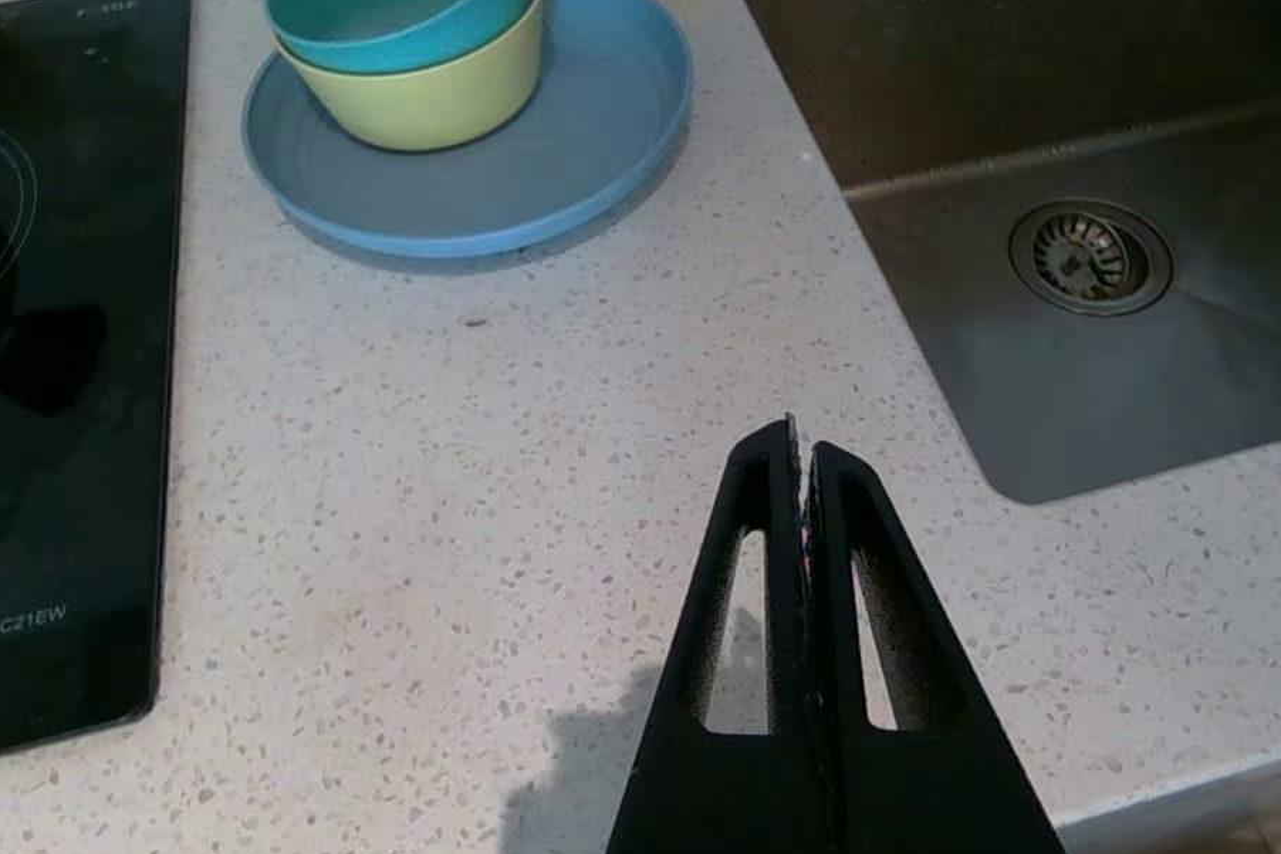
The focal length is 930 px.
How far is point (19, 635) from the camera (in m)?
0.308
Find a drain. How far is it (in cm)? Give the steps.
Location: (1089, 256)
Opposite edges: (1010, 241), (1170, 273)
Size in pixels = √((1170 − 1010)² + (273 − 241)²) = 163 px
Real size ≈ 11.7 cm
Distance from the camera = focal length × real size / size in pixels = 930 × 11.7 / 163 = 66.8 cm
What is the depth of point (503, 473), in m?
0.337
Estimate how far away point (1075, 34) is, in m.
0.660
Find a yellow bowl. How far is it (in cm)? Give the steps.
Location: (413, 111)
Opposite edges: (323, 106), (541, 48)
Size in pixels = √((541 − 323)² + (106 − 48)²) = 226 px
Real size ≈ 9.8 cm
Distance from the camera = focal length × real size / size in pixels = 930 × 9.8 / 226 = 40.3 cm
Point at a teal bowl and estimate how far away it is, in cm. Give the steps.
Location: (426, 33)
Opposite edges: (271, 24), (513, 24)
Size in pixels = 513 − 271 = 242 px
Real size ≈ 9.8 cm
Distance from the camera = focal length × real size / size in pixels = 930 × 9.8 / 242 = 37.7 cm
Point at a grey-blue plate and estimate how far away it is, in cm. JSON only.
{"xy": [470, 199], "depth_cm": 40.4}
